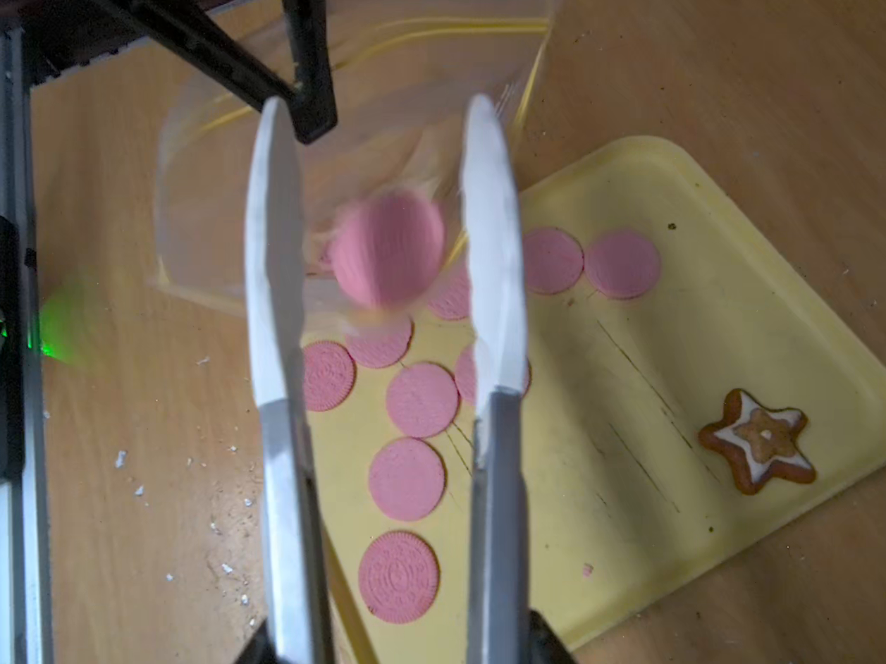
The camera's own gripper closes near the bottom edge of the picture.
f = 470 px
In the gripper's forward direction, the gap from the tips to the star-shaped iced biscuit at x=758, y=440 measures 139 mm.
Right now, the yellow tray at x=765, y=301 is 292 mm from the gripper tips.
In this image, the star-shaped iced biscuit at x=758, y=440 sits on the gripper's right.
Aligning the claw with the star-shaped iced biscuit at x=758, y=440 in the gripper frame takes 185 mm to the right and 50 mm down.
